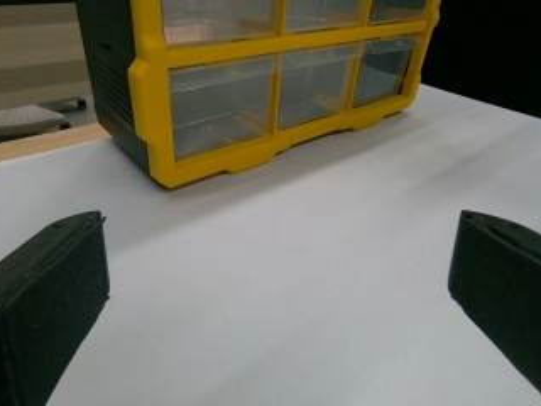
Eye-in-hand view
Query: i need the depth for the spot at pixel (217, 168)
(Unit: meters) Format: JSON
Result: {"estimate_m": 0.342}
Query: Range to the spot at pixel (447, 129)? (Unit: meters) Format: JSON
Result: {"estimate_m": 0.494}
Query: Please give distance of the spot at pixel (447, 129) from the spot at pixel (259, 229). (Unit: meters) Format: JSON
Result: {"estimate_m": 0.329}
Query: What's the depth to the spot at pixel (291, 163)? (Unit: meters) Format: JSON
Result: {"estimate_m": 0.391}
